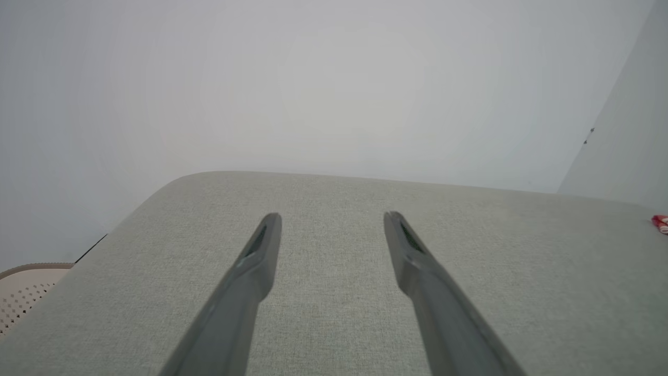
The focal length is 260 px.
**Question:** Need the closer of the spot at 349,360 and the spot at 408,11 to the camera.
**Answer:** Between the spot at 349,360 and the spot at 408,11, the one more in the foreground is the spot at 349,360.

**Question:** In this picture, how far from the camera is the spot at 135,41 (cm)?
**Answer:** Relative to the camera, the spot at 135,41 sits at a depth of 45.1 centimeters.

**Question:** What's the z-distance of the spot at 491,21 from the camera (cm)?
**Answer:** Measured from the camera, the spot at 491,21 is 47.9 centimeters away.

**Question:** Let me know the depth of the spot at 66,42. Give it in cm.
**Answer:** The camera's distance to the spot at 66,42 comes out to 43.4 centimeters.

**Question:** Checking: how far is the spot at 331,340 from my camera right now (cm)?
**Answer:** Relative to the camera, the spot at 331,340 sits at a depth of 21.7 centimeters.

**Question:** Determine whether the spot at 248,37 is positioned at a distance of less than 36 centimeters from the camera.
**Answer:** Nope.

